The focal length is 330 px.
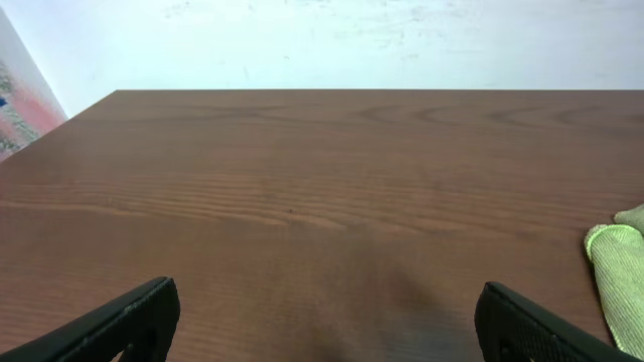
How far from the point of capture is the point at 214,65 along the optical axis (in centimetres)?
63.0

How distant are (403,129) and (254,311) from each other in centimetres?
32.6

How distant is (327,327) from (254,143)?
0.968 feet

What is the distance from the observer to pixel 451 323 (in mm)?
244

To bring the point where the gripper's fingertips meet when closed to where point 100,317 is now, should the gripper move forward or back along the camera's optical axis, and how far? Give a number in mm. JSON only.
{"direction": "back", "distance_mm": 28}

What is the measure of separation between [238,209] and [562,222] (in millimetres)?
330

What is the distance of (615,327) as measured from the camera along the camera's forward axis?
0.750ft

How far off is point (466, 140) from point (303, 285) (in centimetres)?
30.3

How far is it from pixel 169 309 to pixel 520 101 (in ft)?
1.927

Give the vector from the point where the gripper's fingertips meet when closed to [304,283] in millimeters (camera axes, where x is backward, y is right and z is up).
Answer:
(-185, -17, -53)

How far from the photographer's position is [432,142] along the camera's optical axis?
443 mm

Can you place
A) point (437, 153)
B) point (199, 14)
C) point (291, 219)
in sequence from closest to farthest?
point (291, 219) → point (437, 153) → point (199, 14)

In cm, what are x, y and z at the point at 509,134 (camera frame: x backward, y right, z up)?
(-44.7, 25.4, 6.5)

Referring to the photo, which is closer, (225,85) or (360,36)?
(360,36)

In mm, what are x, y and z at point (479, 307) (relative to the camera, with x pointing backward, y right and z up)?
(-95, 45, -37)

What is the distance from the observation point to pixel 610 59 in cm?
53.9

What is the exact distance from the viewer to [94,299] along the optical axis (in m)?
0.279

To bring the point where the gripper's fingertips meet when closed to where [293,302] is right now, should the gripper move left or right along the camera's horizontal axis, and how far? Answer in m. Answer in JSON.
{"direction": "left", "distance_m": 0.025}

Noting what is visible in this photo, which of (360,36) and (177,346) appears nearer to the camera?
(177,346)

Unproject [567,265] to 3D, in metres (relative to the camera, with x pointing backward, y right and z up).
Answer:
(-0.277, 0.207, -0.072)

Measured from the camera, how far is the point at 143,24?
1.961 feet

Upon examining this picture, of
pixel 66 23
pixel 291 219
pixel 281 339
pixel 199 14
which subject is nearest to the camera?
pixel 281 339

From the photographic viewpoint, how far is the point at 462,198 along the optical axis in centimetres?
35.2

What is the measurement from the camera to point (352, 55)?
58.6 cm

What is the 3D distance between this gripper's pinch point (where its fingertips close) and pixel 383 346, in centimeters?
16.8

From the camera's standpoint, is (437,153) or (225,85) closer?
(437,153)

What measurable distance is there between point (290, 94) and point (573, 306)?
0.507 m
